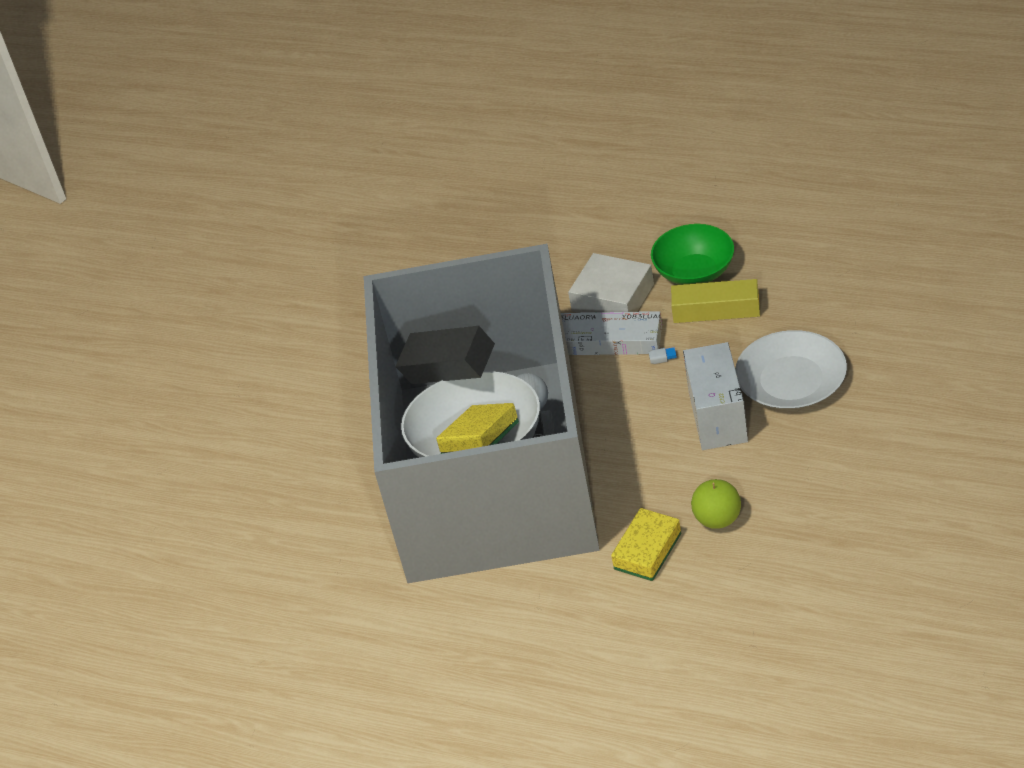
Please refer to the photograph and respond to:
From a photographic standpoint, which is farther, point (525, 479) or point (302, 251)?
point (302, 251)

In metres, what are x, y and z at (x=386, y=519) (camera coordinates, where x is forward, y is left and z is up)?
(2.866, 0.173, -0.187)

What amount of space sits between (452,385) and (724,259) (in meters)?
0.528

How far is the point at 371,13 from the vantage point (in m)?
3.757

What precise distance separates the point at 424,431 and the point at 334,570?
22.5 centimetres

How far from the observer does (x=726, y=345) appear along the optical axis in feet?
9.469

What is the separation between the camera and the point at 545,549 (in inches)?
108.43

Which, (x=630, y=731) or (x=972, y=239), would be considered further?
(x=972, y=239)

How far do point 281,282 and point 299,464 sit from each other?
0.405 m

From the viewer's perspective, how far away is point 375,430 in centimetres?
267.8

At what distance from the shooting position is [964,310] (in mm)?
2980

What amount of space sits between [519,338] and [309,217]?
54.5 centimetres

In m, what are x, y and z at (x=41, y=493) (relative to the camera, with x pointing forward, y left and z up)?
(3.008, 0.680, -0.158)

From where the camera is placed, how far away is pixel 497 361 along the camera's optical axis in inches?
118.79

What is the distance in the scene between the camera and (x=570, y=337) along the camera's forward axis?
9.929 ft

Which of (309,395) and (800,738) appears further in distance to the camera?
(309,395)

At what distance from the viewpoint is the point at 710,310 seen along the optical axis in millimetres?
3032
